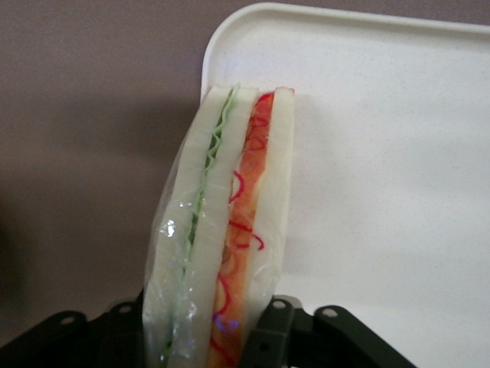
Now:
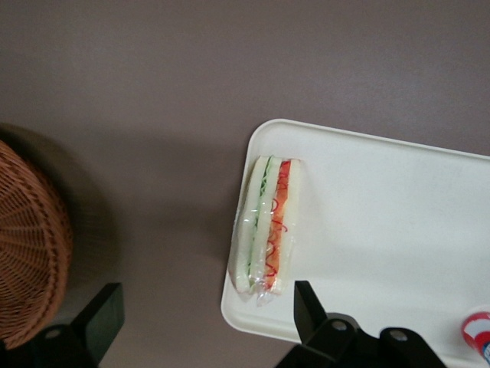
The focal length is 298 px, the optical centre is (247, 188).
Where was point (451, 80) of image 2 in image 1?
out of view
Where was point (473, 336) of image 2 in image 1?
out of view
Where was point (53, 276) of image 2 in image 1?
out of view
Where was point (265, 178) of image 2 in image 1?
[219, 129]
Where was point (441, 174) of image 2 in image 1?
out of view
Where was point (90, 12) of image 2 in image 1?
out of view
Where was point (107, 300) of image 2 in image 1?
on the gripper
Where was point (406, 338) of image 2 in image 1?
on the gripper
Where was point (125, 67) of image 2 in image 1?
out of view
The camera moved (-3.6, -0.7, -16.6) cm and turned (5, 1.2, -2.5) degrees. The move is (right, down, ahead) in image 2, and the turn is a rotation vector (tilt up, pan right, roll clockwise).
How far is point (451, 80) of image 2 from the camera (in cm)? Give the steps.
In image 1: out of view, so can't triangulate
Depth ~ 30.6 cm
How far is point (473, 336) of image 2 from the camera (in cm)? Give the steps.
In image 1: out of view, so can't triangulate
Depth ~ 34.6 cm
